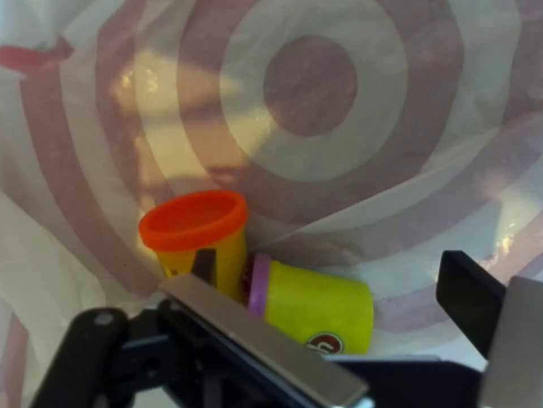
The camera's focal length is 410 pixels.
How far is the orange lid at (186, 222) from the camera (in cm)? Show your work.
Actual span ≈ 4.9 cm
Edges: (140, 235), (246, 207)
Span in pixels = √((246 − 140)² + (235 − 207)²) = 110 px
Distance = focal length × actual span / span in pixels = 410 × 4.9 / 110 = 18.3 cm
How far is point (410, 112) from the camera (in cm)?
18.3
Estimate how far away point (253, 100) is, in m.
0.197
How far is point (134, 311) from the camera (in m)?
0.246
